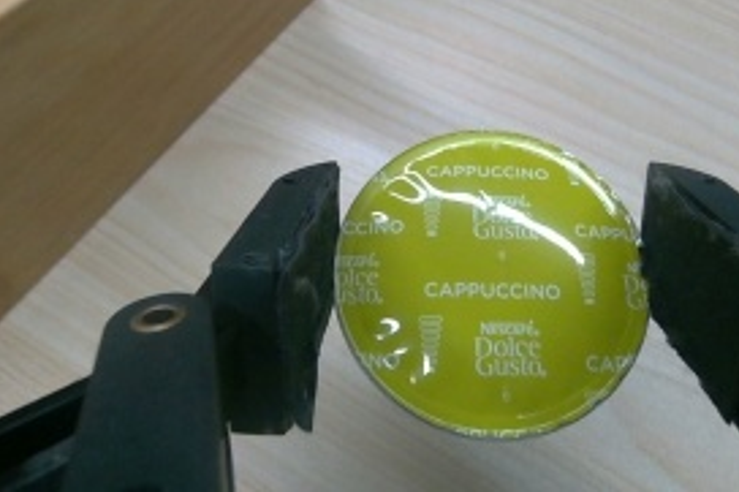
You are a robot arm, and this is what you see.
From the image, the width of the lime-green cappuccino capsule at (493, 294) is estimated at 4.4 centimetres.
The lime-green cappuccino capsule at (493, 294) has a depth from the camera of 8.3 centimetres.
